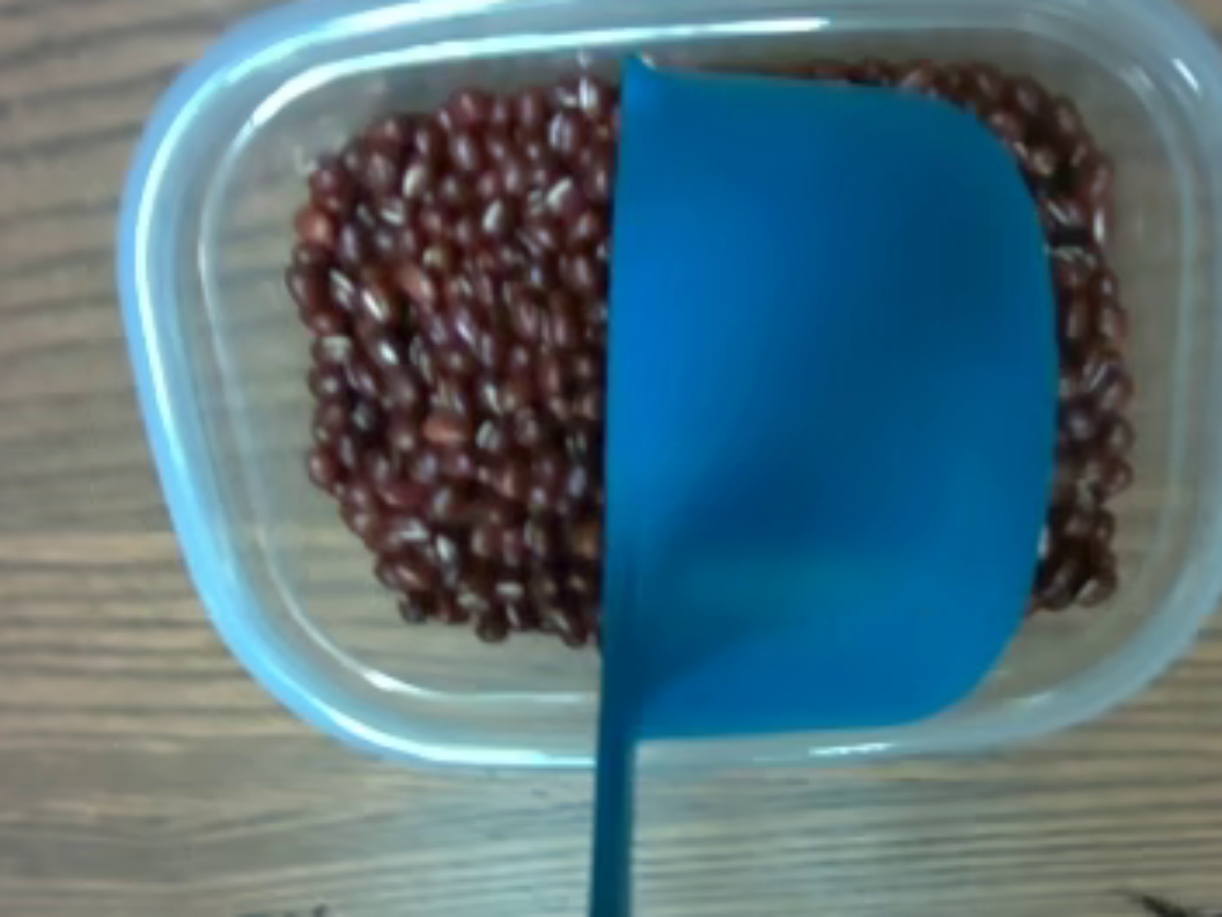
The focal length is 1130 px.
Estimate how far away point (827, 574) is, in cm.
11.8
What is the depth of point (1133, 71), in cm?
14.9
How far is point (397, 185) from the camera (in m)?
0.169
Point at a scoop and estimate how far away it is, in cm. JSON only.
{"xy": [834, 359], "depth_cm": 11.3}
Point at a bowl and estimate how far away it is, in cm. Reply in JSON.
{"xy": [456, 19], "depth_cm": 14.3}
